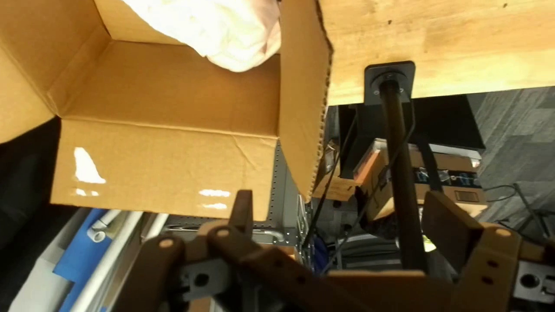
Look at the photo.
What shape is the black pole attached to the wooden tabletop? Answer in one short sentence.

It is a long, straight, thin cylinder.

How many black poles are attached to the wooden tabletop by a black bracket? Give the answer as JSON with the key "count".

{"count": 1}

Camera distance of the box near 173,92 in metres? Tell me briefly.

Its depth is about 0.428 m.

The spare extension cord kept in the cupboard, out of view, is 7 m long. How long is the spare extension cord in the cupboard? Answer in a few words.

7 m long

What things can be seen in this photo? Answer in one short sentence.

There is an open cardboard box with pale cloth-like material in it, a wooden tabletop, a black pole, other boxes below, some cables and a dark gripper.

